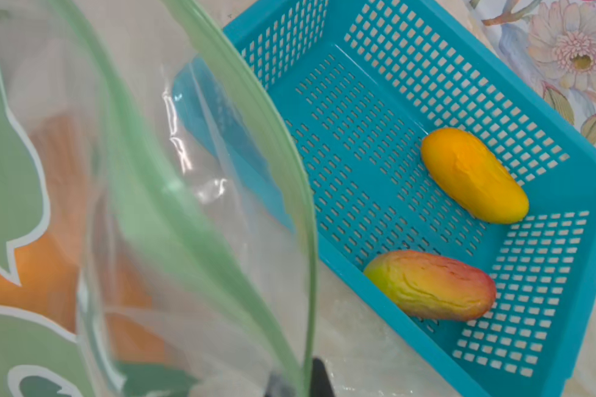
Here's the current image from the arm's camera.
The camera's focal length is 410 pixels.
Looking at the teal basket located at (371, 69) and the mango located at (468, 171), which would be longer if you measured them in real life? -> The teal basket
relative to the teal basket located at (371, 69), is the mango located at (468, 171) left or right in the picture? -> Right
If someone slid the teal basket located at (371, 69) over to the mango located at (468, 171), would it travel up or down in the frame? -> Down
